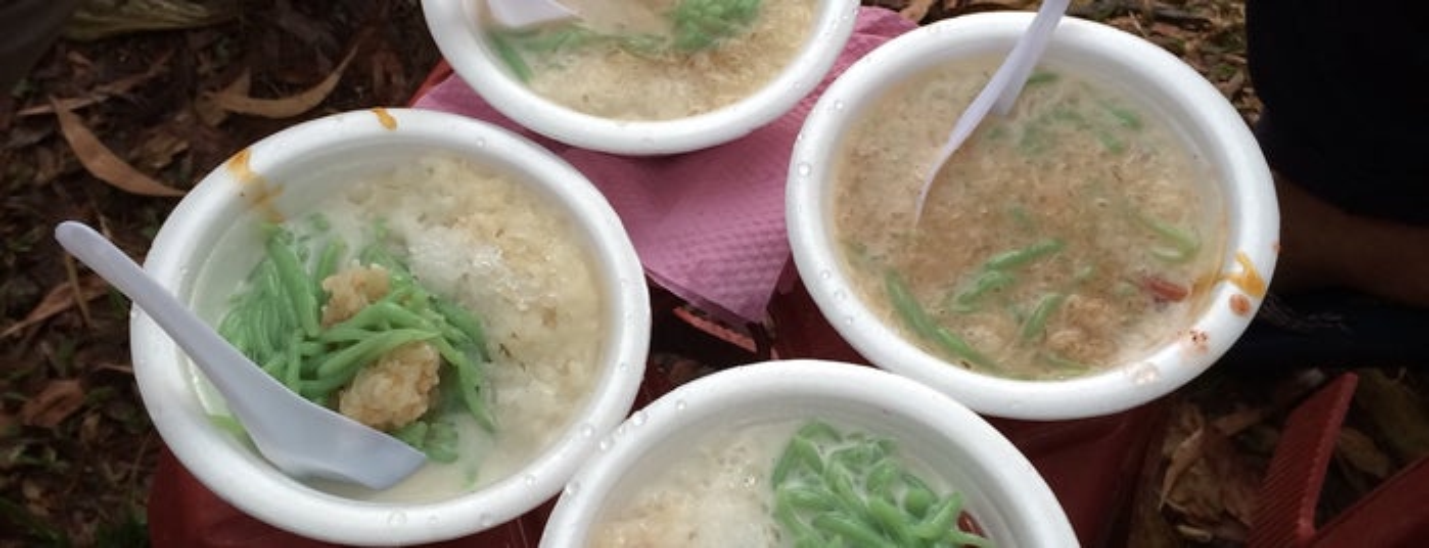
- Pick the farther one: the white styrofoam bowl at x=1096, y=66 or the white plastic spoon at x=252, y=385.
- The white styrofoam bowl.
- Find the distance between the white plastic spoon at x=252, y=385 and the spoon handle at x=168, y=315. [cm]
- 3.2 cm.
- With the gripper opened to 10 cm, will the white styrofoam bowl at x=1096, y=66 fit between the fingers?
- No.
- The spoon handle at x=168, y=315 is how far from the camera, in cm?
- 55.2 cm.
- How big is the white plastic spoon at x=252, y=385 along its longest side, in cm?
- 12.0 cm.
